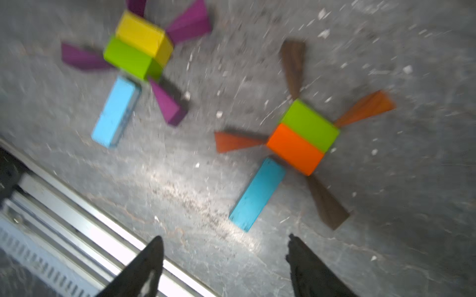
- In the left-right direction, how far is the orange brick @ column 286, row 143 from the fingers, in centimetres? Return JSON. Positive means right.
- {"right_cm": 6.5}
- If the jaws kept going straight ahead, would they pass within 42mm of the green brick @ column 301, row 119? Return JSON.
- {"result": false}
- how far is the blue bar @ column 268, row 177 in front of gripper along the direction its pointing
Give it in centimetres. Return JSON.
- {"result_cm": 10.9}
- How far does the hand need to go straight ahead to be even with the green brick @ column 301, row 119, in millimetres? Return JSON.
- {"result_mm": 124}
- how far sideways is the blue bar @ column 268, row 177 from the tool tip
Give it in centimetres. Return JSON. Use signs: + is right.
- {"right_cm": 4.7}
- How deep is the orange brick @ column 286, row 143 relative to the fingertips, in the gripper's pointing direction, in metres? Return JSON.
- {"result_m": 0.113}
